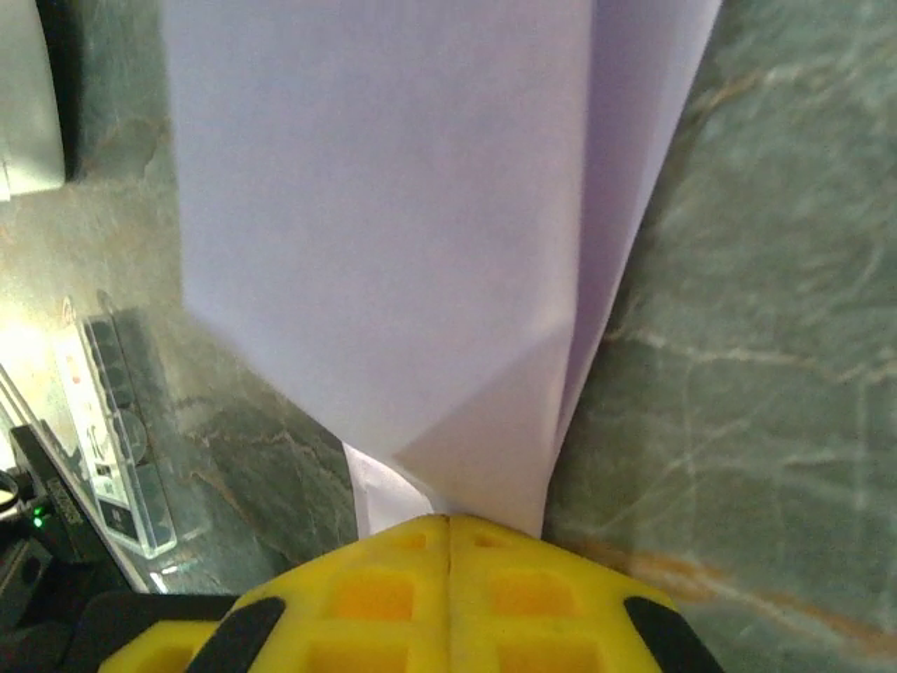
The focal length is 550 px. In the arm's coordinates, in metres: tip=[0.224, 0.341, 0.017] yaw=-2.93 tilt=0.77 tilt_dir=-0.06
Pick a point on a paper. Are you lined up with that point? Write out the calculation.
Paper: pixel (407, 209)
Spot straight below the gripper: (461, 534)
Gap right in the image ≈ -0.010 m
Gap up in the image ≈ 0.054 m
Image right, in the arm's axes = (cos(yaw), sin(yaw)) = (cos(-2.93), sin(-2.93)) = (-0.978, -0.210)
Image up, in the arm's axes = (-sin(yaw), cos(yaw)) = (0.210, -0.978)
Move = gap right * image right + gap up * image up = -0.010 * (-0.978, -0.210) + 0.054 * (0.210, -0.978) = (0.021, -0.051) m
Target = tip + move = (0.224, 0.341) + (0.021, -0.051) = (0.245, 0.290) m
Length of the move = sqrt(0.021^2 + (-0.051)^2) = 0.055 m
Lined up (within 0.02 m)? 0.055 >= 0.02, so no
